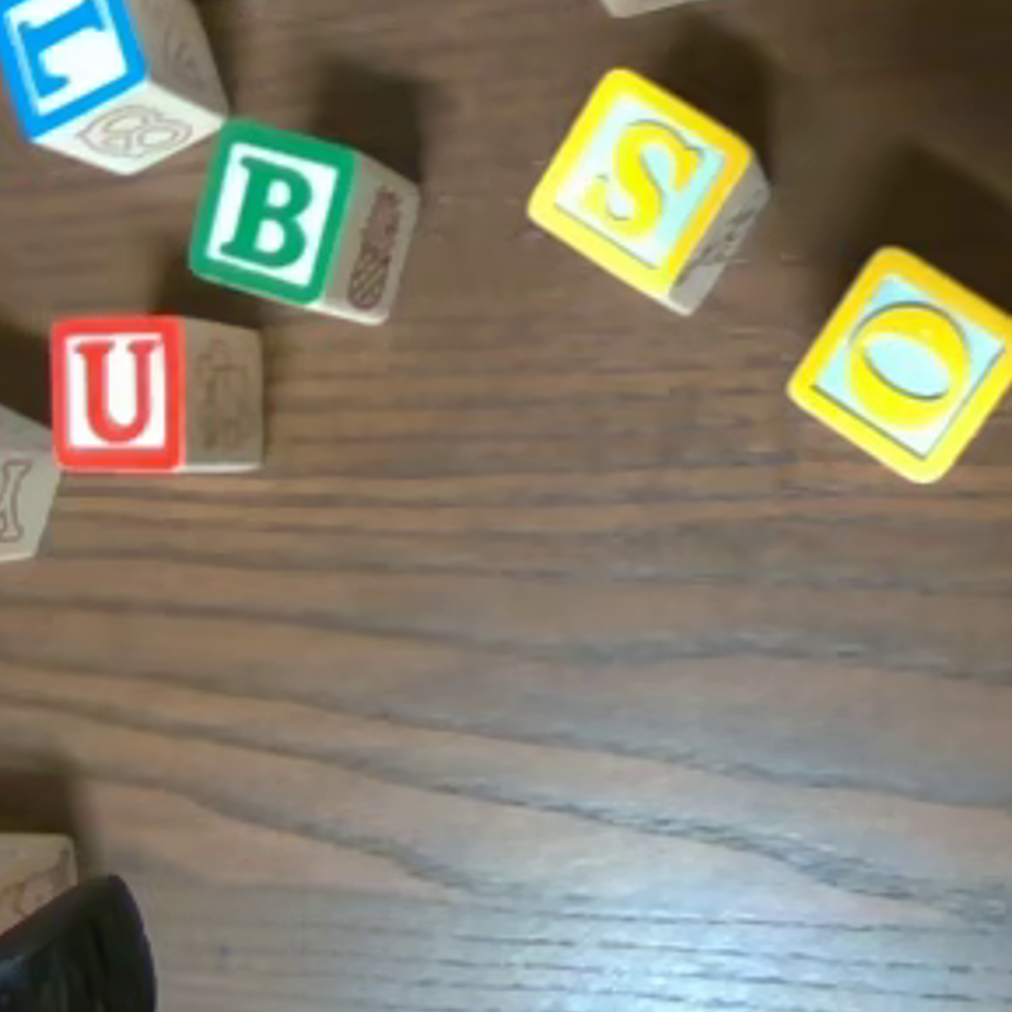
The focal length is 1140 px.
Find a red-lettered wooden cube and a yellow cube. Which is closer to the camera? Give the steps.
Red-lettered wooden cube: pixel (159, 376), depth ≈ 22.0 cm
Yellow cube: pixel (919, 355), depth ≈ 18.4 cm
Comparison: 18.4 < 22.0
Answer: yellow cube
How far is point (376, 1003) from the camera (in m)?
0.251
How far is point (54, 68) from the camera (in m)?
0.222
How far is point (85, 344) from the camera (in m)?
0.224
